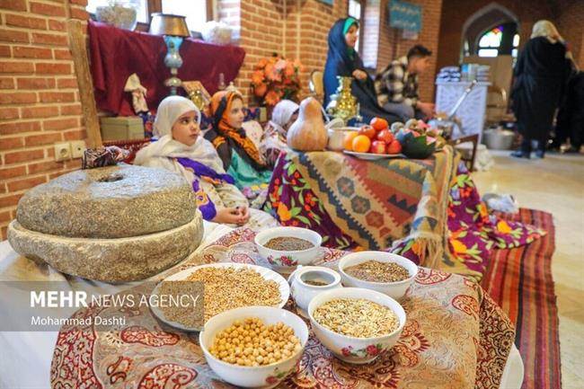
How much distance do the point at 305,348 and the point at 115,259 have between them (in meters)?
0.50

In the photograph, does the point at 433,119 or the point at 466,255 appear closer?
the point at 466,255

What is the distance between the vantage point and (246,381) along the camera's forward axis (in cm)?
61

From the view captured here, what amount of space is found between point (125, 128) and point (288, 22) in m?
2.58

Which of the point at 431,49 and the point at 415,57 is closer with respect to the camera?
the point at 415,57

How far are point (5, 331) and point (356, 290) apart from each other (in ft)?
2.84

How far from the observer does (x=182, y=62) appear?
2977 millimetres

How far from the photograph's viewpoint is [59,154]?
7.10 feet

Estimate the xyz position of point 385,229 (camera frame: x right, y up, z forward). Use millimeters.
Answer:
(458, -171, 2031)

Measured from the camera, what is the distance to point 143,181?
3.58 feet

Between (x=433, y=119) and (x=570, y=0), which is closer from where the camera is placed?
(x=433, y=119)

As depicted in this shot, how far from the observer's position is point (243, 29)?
3.71 meters

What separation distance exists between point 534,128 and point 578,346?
5.00 meters

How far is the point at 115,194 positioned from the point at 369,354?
685mm

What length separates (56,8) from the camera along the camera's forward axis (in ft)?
6.73

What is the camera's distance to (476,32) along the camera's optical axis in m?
11.1

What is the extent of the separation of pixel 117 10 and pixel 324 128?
1490 millimetres

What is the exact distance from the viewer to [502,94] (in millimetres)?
7238

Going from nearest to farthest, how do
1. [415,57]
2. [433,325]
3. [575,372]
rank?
[433,325] → [575,372] → [415,57]

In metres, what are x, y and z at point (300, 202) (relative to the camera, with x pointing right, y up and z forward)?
(0.04, -0.04, 2.16)

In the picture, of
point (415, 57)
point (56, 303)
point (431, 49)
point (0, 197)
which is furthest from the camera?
point (431, 49)

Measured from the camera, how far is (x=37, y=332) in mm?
937

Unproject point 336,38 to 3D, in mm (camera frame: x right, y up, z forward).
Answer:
(404, 1421, 3785)
